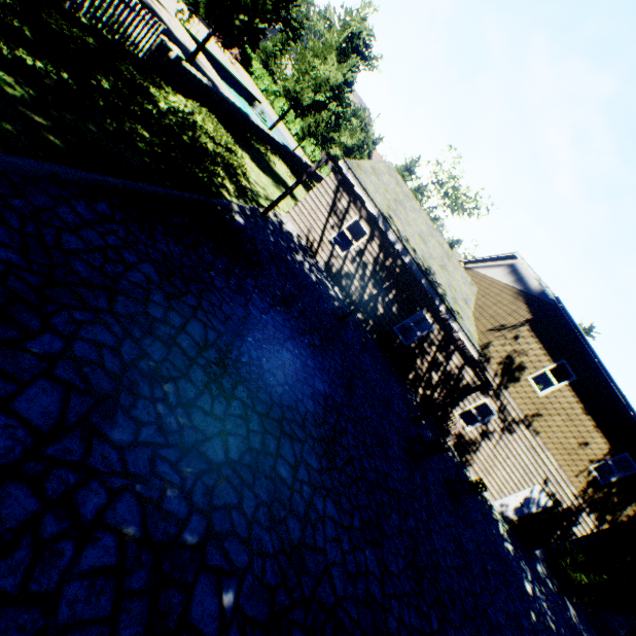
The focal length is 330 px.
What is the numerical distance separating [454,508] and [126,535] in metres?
10.9

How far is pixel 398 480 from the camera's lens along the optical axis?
8553mm

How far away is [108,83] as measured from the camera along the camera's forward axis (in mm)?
7879

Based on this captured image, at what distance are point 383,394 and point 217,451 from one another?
8122 mm

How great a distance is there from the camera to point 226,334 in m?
6.08

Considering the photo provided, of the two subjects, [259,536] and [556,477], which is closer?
[259,536]

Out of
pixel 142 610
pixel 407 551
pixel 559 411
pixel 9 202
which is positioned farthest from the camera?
pixel 559 411

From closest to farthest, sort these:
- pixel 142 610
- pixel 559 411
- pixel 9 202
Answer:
pixel 142 610 → pixel 9 202 → pixel 559 411

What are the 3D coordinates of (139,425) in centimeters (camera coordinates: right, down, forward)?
(-201, 121, 374)

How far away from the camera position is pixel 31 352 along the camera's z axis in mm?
3277

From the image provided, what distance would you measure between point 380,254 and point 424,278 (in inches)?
85.0

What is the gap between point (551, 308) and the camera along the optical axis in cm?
1357

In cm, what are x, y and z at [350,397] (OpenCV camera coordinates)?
(90, 220, 907)

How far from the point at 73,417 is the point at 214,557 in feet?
6.82

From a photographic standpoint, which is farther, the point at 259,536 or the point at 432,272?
the point at 432,272

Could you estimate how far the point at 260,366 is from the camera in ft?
20.9

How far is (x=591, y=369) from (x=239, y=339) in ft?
48.9

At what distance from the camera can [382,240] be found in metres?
11.3

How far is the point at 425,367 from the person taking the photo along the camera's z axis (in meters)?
15.2

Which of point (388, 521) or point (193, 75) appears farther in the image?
point (193, 75)

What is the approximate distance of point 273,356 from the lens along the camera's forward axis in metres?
6.98

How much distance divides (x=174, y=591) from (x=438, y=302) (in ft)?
43.0

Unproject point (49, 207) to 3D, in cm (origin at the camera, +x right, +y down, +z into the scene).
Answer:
(-360, -149, 448)
